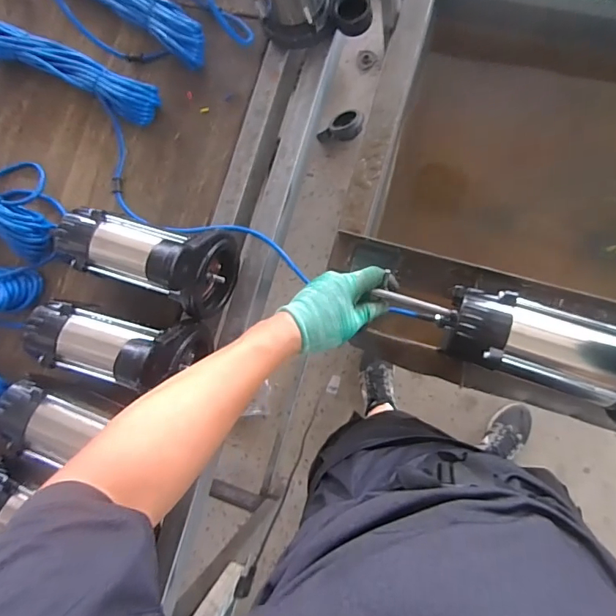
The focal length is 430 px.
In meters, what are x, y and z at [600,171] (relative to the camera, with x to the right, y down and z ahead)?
(0.509, -0.239, 0.694)

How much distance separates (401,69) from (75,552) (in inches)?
25.87

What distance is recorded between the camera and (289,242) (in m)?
1.393

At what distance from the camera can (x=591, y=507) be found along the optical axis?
124.4 cm

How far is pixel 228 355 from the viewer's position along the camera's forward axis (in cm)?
44.8

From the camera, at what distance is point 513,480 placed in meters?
0.416

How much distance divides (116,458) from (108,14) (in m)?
0.697

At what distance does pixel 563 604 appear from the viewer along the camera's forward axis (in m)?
0.286

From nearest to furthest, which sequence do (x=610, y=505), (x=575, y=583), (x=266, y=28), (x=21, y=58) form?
1. (x=575, y=583)
2. (x=266, y=28)
3. (x=21, y=58)
4. (x=610, y=505)

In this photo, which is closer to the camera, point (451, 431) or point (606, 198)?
point (606, 198)

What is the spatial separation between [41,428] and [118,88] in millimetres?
495

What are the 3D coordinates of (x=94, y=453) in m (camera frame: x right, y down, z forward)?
(-0.167, 0.113, 0.367)

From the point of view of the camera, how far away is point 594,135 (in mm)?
678

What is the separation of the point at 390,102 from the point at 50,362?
1.924ft

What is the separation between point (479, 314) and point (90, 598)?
415mm

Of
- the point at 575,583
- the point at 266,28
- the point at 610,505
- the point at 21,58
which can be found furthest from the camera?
the point at 610,505

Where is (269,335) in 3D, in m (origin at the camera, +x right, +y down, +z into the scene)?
(-0.039, 0.027, 0.469)

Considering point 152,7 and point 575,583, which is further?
point 152,7

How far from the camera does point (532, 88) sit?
0.689m

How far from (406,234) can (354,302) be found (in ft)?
1.294

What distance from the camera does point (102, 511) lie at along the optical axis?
33.3 centimetres

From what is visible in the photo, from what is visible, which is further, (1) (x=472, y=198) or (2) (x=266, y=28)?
(1) (x=472, y=198)

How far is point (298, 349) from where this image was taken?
0.480m
